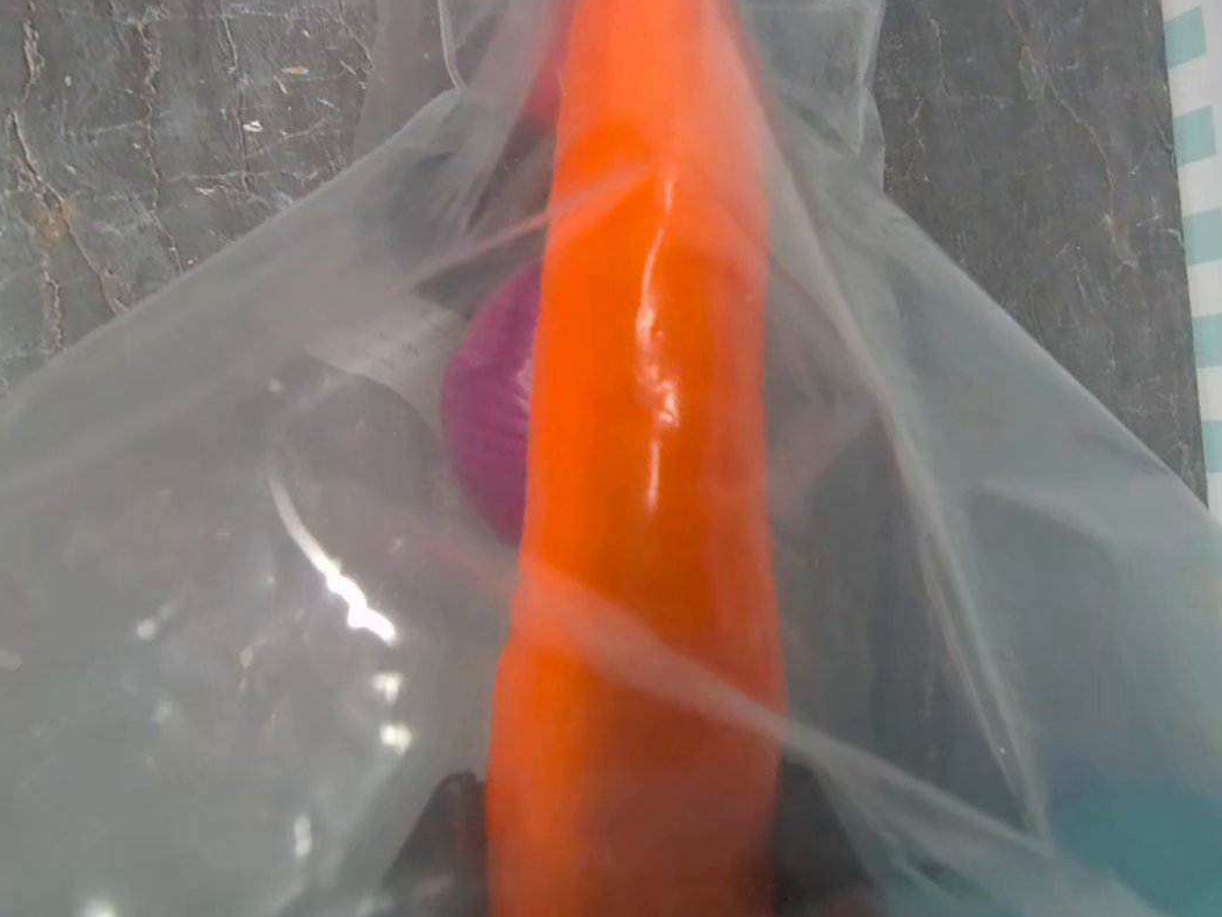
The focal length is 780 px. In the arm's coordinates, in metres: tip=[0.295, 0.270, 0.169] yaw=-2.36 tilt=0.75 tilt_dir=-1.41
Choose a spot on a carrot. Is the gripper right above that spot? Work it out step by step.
Carrot: pixel (648, 856)
Where the gripper would land: (615, 827)
Error right in the image ≈ -0.005 m, after correcting for the viewing angle (in raw pixels, the point is right of the landing spot)
Error up in the image ≈ 0.004 m
Image right, in the arm's axes = (cos(yaw), sin(yaw)) = (cos(-2.36), sin(-2.36)) = (-0.710, -0.704)
Image up, in the arm's axes = (-sin(yaw), cos(yaw)) = (0.704, -0.710)
Move = error right × image right + error up × image up = -0.005 × (-0.710, -0.704) + 0.004 × (0.704, -0.710) = (0.006, 0.001) m
New position = tip + move = (0.295, 0.270) + (0.006, 0.001) = (0.301, 0.271) m
Length of the move = √(0.006² + 0.001²) = 0.006 m
Lined up (within 0.02 m)? 0.006 < 0.02, so yes
